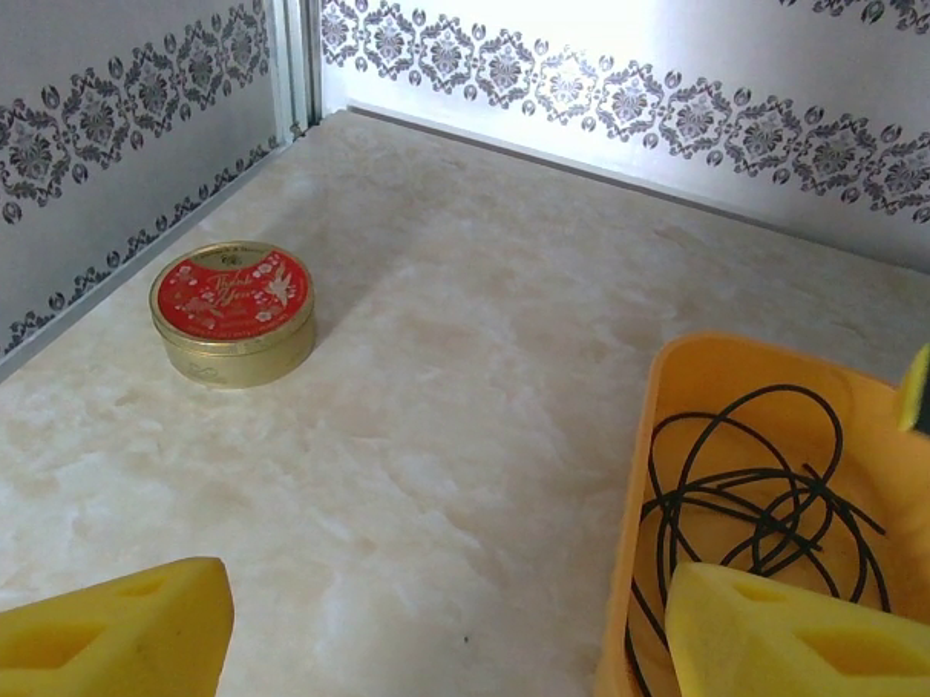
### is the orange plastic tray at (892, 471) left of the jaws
no

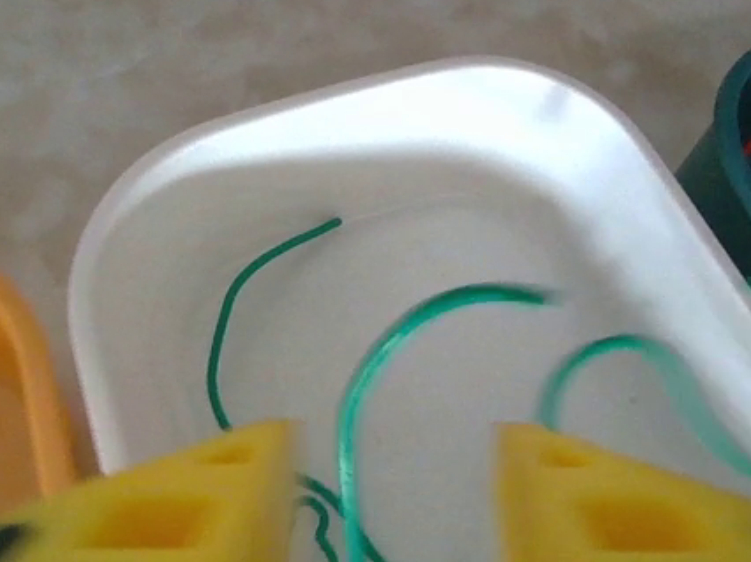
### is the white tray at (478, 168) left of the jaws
no

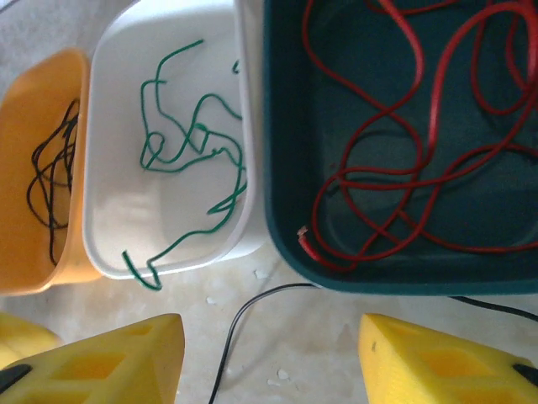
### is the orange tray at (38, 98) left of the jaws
yes

